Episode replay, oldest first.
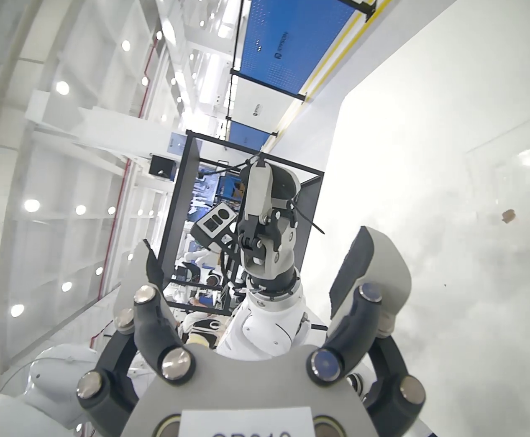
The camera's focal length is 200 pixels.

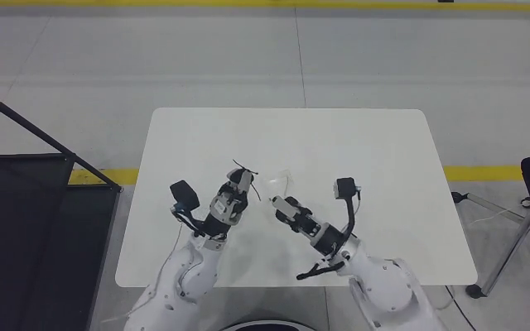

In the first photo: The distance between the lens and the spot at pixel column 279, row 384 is 0.06 m.
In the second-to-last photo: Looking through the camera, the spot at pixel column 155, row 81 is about 3.70 m away.
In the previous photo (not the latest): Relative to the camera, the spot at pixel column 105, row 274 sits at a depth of 4.06 m.
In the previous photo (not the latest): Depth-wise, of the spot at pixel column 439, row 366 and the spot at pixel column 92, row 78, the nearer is the spot at pixel column 439, row 366.
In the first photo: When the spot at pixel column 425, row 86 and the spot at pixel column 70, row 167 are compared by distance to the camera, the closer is the spot at pixel column 425, row 86.
